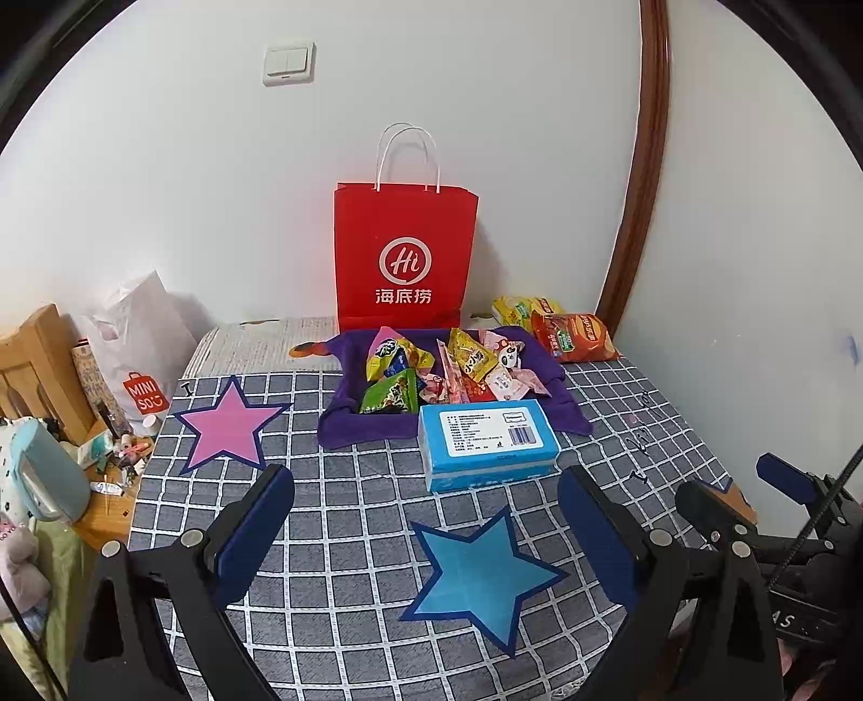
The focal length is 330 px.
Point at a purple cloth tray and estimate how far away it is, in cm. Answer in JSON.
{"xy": [340, 427], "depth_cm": 39.6}
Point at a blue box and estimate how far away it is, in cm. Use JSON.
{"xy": [478, 444], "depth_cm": 35.7}
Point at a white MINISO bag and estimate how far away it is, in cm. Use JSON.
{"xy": [142, 344], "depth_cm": 42.6}
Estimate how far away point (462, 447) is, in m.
0.35
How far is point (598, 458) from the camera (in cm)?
42.0
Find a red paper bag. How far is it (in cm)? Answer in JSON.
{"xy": [403, 239], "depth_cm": 49.0}
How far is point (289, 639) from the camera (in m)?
0.20
